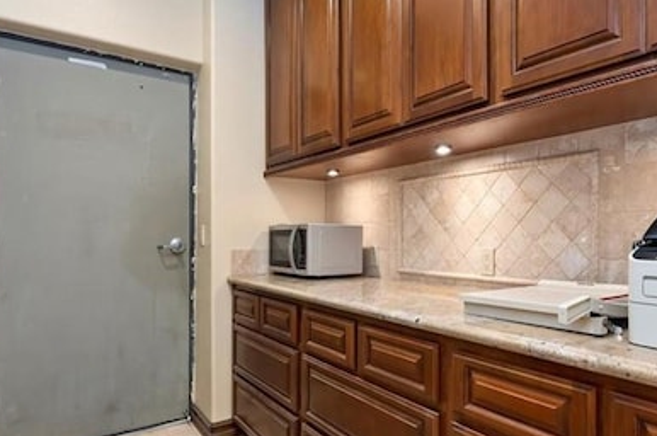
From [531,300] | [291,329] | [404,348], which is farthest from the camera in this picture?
[291,329]

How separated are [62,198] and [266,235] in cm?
107

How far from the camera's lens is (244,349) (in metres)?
2.56

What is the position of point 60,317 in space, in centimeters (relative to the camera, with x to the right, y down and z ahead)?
(-139, 54, 268)

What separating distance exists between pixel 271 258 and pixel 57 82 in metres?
1.43

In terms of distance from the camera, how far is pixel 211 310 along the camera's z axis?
8.95 feet

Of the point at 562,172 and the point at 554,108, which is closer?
the point at 554,108

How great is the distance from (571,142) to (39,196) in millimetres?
2572

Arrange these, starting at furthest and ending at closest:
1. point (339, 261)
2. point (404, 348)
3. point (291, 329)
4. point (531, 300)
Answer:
point (339, 261)
point (291, 329)
point (404, 348)
point (531, 300)

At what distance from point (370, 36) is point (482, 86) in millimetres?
698

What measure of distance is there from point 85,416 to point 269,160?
1722 mm

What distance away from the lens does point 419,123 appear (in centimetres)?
172

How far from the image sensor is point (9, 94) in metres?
2.61

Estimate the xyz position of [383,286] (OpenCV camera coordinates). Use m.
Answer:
(0.26, 0.32, 2.13)

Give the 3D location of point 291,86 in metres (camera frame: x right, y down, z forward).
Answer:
(-0.18, -0.70, 2.60)

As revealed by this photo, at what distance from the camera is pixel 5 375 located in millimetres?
2541

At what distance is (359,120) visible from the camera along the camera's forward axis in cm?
202

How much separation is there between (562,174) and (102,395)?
2625 mm

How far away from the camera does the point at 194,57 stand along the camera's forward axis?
2.93 meters

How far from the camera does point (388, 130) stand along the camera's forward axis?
1.87m

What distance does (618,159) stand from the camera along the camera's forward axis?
144 cm

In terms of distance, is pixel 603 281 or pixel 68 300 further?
pixel 68 300

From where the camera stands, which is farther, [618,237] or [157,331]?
[157,331]
